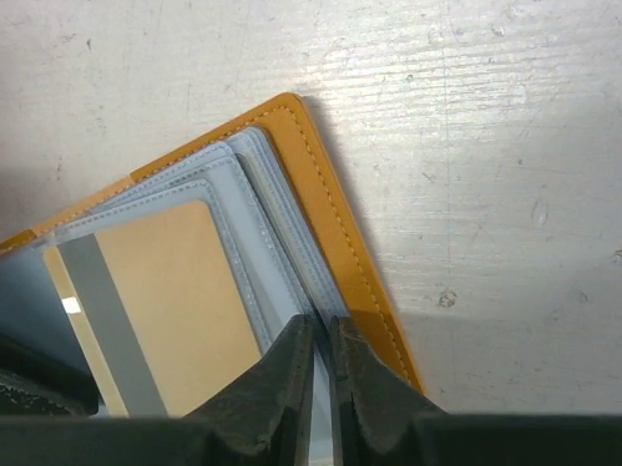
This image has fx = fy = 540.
Q: Please estimate the fingertips' distance from the beige credit card. Use cm.
A: 5.4
